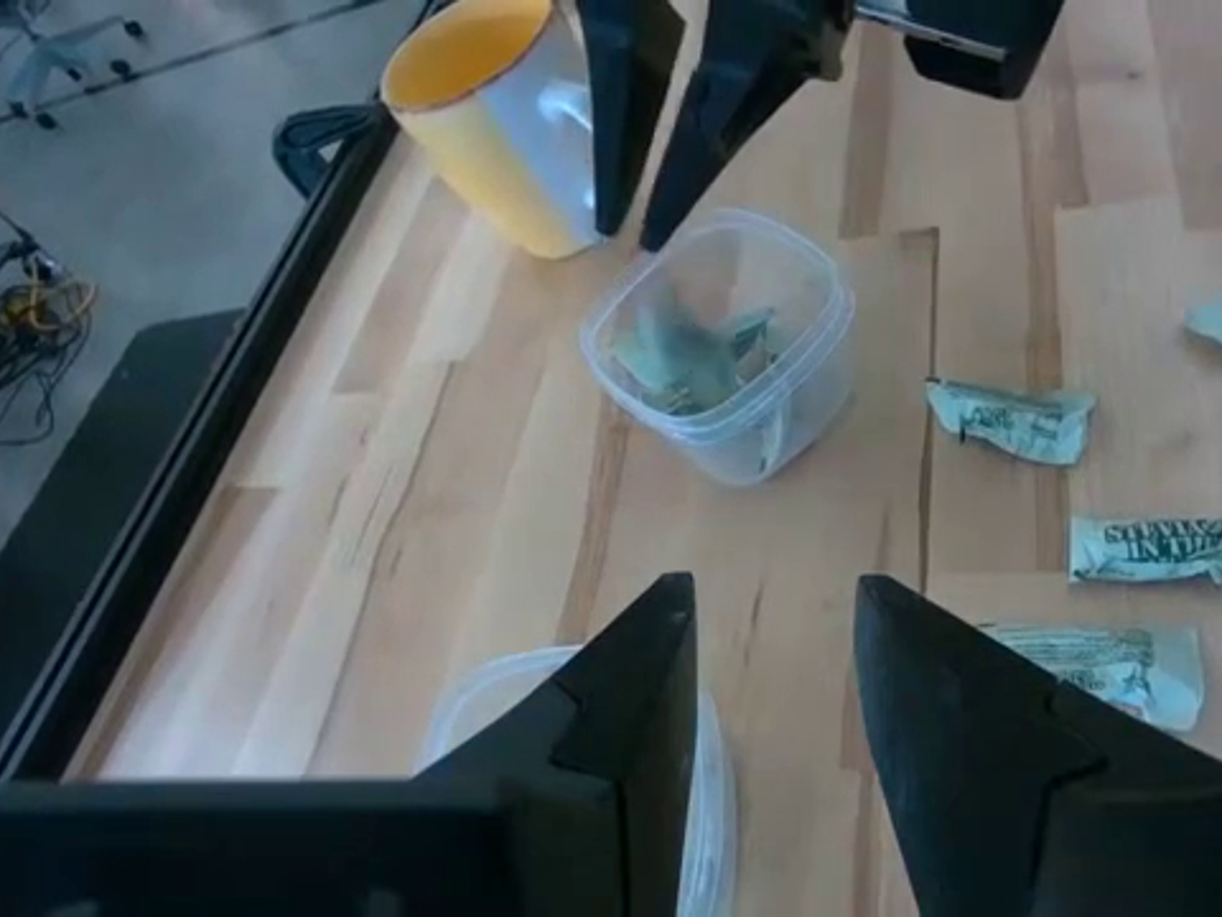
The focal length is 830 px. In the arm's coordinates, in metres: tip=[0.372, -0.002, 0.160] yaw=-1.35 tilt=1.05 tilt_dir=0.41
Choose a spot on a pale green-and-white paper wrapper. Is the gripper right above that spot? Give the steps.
Pale green-and-white paper wrapper: at (1121, 548)
Spot straight below the gripper: (911, 866)
Error right in the picture ≈ 0.073 m
Error up in the picture ≈ 0.075 m
Picture right, in the arm's axes = (cos(yaw), sin(yaw)) = (cos(-1.35), sin(-1.35)) = (0.219, -0.976)
Picture up, in the arm's axes = (-sin(yaw), cos(yaw)) = (0.976, 0.219)
Move = error right × picture right + error up × picture up = 0.073 × (0.219, -0.976) + 0.075 × (0.976, 0.219) = (0.089, -0.055) m
Target = tip + move = (0.372, -0.002) + (0.089, -0.055) = (0.461, -0.057) m
Distance to move = √(0.089² + (-0.055)²) = 0.105 m
Lined up (within 0.02 m)? 0.105 ≥ 0.02, so no
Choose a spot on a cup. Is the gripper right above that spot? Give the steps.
Cup: at (482, 92)
Spot straight below the gripper: (911, 866)
Error right in the picture ≈ -0.114 m
Error up in the picture ≈ 0.265 m
Picture right, in the arm's axes = (cos(yaw), sin(yaw)) = (cos(-1.35), sin(-1.35)) = (0.219, -0.976)
Picture up, in the arm's axes = (-sin(yaw), cos(yaw)) = (0.976, 0.219)
Move = error right × picture right + error up × picture up = -0.114 × (0.219, -0.976) + 0.265 × (0.976, 0.219) = (0.234, 0.169) m
Target = tip + move = (0.372, -0.002) + (0.234, 0.169) = (0.606, 0.167) m
Distance to move = √(0.234² + 0.169²) = 0.289 m
Lined up (within 0.02 m)? 0.289 ≥ 0.02, so no
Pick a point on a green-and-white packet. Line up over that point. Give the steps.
Green-and-white packet: at (1032, 424)
Spot straight below the gripper: (911, 866)
Error right in the picture ≈ 0.061 m
Error up in the picture ≈ 0.125 m
Picture right, in the arm's axes = (cos(yaw), sin(yaw)) = (cos(-1.35), sin(-1.35)) = (0.219, -0.976)
Picture up, in the arm's axes = (-sin(yaw), cos(yaw)) = (0.976, 0.219)
Move = error right × picture right + error up × picture up = 0.061 × (0.219, -0.976) + 0.125 × (0.976, 0.219) = (0.135, -0.032) m
Target = tip + move = (0.372, -0.002) + (0.135, -0.032) = (0.507, -0.034) m
Distance to move = √(0.135² + (-0.032)²) = 0.139 m
Lined up already (within 0.02 m)? 0.139 ≥ 0.02, so no
